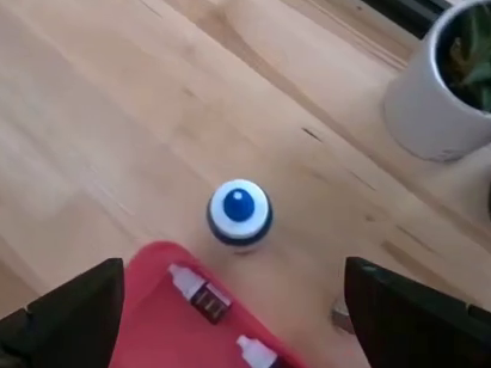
Would swinging the camera left bring the plant pot @ 439,127 closer to the middle of the image?
no
With y pointing up, when moving the mouse from the white cap @ 261,356 to the blue-capped bottle @ 239,209, is the vertical offset positive or negative?
positive
